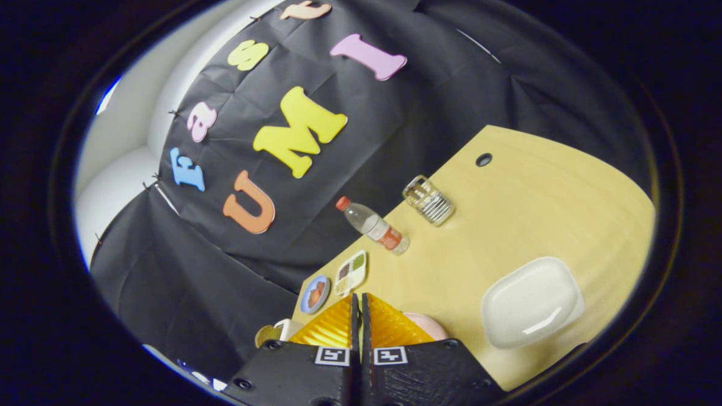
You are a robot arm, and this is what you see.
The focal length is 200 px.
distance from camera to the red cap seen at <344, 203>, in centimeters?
45.2 centimeters
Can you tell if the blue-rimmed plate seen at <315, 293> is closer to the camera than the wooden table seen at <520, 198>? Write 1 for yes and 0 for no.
0
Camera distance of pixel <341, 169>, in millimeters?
794 millimeters
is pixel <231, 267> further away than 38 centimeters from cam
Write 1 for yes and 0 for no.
1
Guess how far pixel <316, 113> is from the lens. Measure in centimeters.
69.9 centimeters
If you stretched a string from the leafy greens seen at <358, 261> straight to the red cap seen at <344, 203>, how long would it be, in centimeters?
28.4 centimeters
